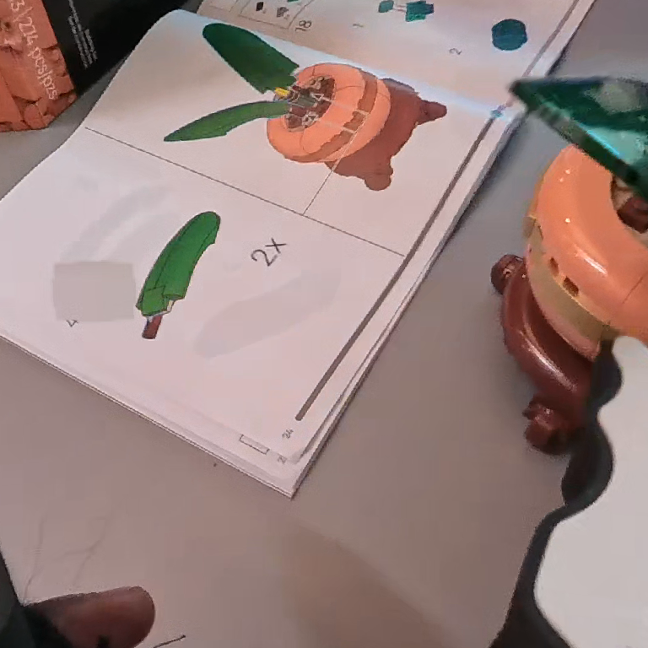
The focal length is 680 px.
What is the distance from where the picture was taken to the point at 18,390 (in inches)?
9.27

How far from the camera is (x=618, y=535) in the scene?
0.262ft

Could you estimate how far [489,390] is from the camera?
23.5cm

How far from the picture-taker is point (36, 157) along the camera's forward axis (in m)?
0.31

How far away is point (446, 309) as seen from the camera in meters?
0.25

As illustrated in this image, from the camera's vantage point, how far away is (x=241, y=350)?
0.793ft

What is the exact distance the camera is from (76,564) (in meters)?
0.20

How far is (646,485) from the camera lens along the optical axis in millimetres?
88
